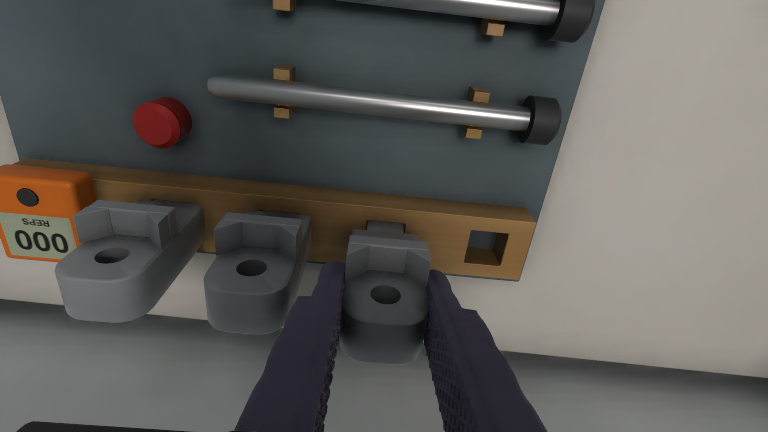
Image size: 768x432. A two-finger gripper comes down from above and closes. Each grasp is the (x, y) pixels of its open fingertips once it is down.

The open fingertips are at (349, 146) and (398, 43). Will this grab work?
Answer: Yes

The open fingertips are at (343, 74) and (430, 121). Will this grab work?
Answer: No

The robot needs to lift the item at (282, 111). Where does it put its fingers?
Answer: [[381, 130], [387, 64]]

